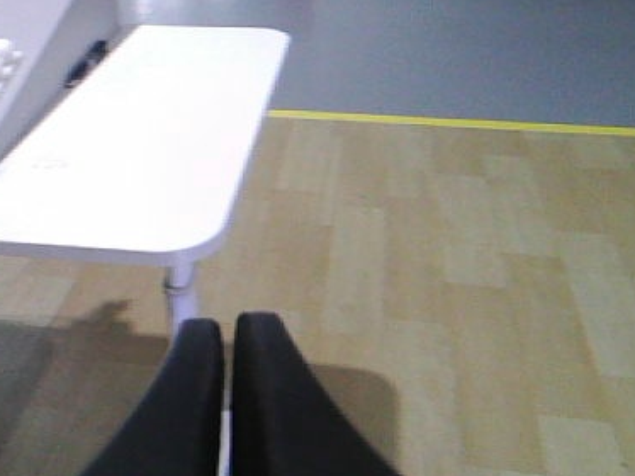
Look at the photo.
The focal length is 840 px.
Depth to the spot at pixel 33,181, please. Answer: Roughly 30.0 in
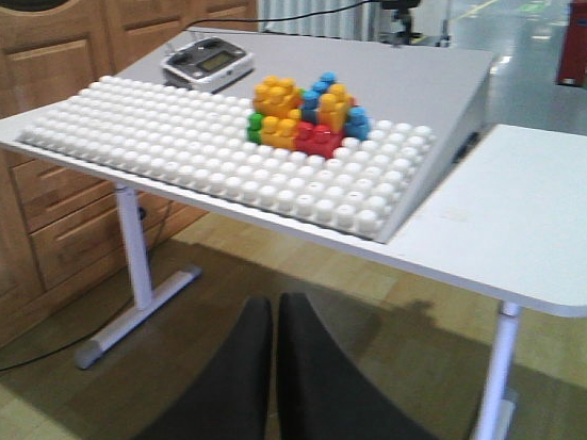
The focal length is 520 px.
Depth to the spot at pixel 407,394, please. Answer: Roughly 52.0 in
